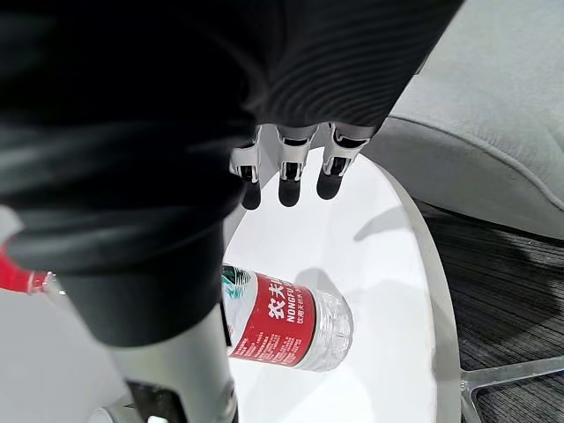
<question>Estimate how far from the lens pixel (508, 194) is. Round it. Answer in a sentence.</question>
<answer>Looking through the camera, pixel (508, 194) is about 31 centimeters away.</answer>
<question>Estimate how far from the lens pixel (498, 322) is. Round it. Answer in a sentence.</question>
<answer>Looking through the camera, pixel (498, 322) is about 56 centimeters away.</answer>
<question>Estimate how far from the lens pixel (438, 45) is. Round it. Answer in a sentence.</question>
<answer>Looking through the camera, pixel (438, 45) is about 40 centimeters away.</answer>
